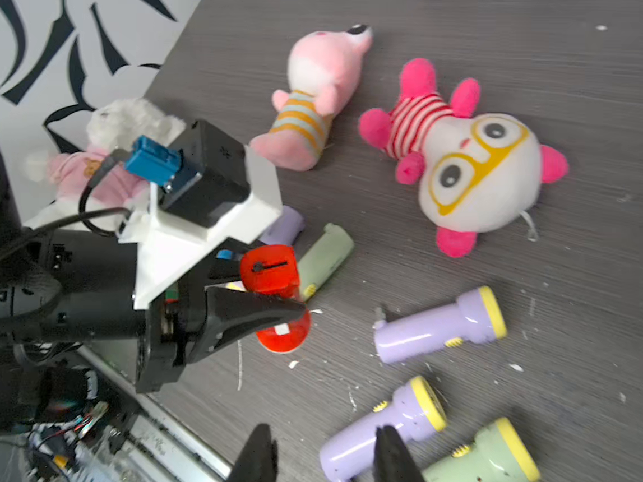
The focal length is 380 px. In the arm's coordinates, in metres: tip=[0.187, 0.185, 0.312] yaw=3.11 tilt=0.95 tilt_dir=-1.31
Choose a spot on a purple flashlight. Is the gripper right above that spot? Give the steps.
Purple flashlight: at (439, 330)
Spot straight below the gripper: (453, 421)
Error right in the picture: about 0.000 m
Error up in the picture: about 0.070 m
Picture right, in the arm's axes = (cos(yaw), sin(yaw)) = (cos(3.11), sin(3.11)) = (-1.000, 0.032)
Picture up, in the arm's axes = (-sin(yaw), cos(yaw)) = (-0.032, -1.000)
Move = error right * picture right + error up * picture up = 0.000 * (-1.000, 0.032) + 0.070 * (-0.032, -1.000) = (-0.002, -0.070) m
Goal = tip + move = (0.187, 0.185) + (-0.002, -0.070) = (0.185, 0.115) m
Length of the move = sqrt((-0.002)^2 + (-0.070)^2) = 0.070 m
Lined up (within 0.02 m)? 0.070 >= 0.02, so no
